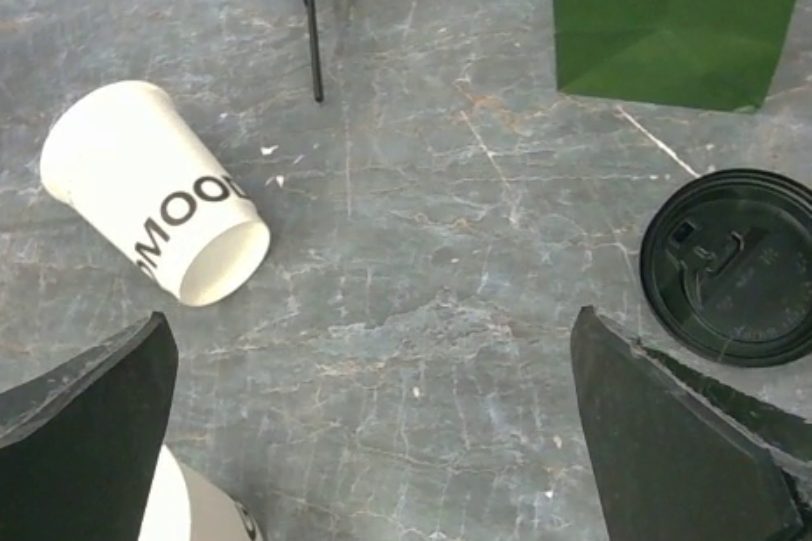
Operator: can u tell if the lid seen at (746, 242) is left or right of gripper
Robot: It's right for the lid seen at (746, 242).
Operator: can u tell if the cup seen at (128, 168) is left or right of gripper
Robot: It's left for the cup seen at (128, 168).
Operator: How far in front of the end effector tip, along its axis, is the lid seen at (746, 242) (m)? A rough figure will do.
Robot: The lid seen at (746, 242) is 0.15 m ahead.
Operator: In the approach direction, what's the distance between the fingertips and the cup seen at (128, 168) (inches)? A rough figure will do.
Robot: The cup seen at (128, 168): 8 in.
